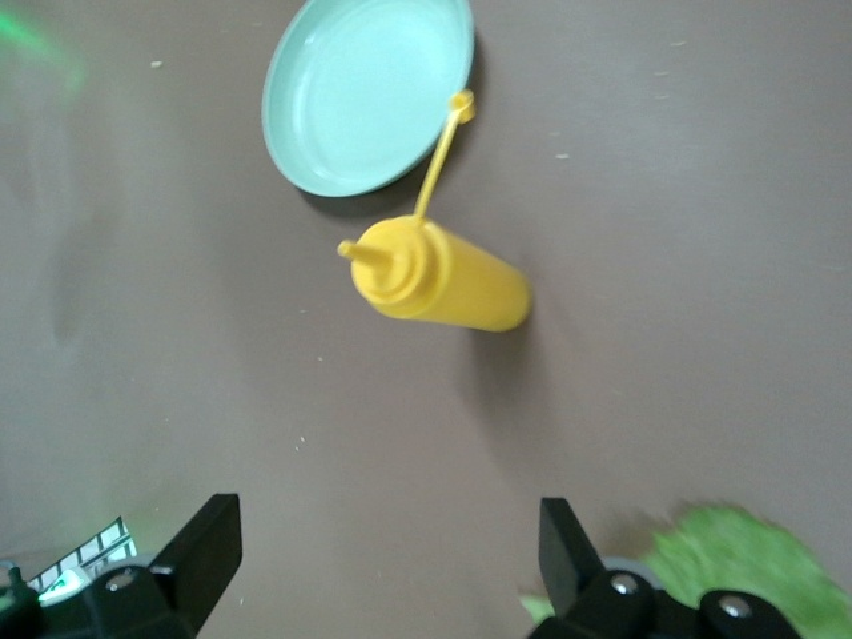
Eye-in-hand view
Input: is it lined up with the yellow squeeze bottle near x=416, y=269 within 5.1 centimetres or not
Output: Nope
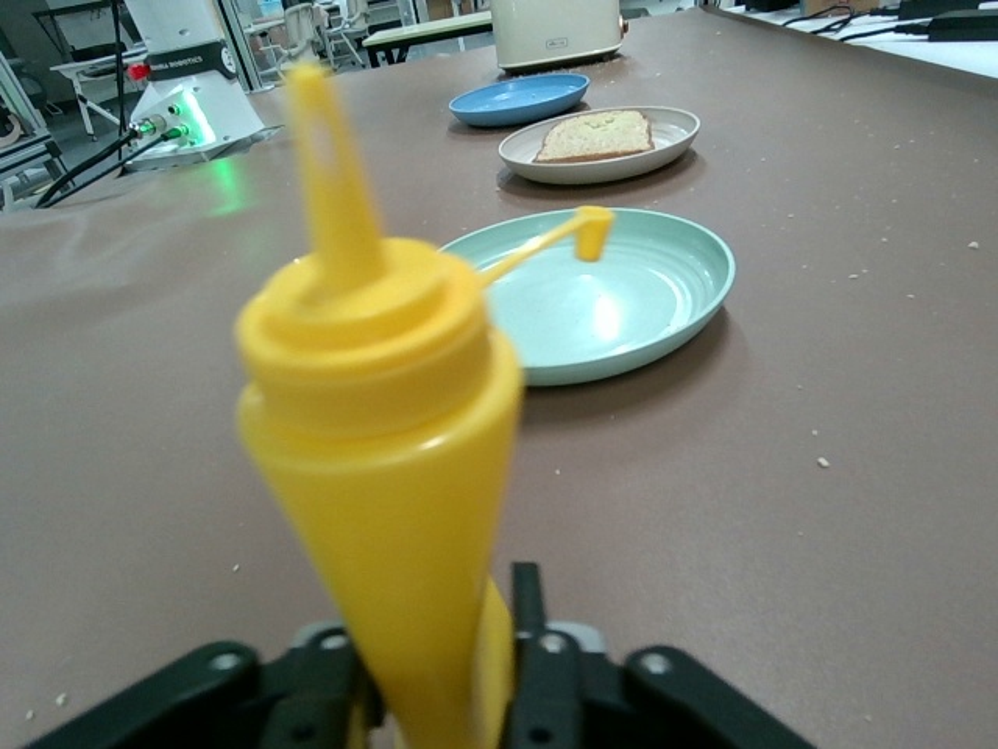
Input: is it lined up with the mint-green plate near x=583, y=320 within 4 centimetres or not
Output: Nope
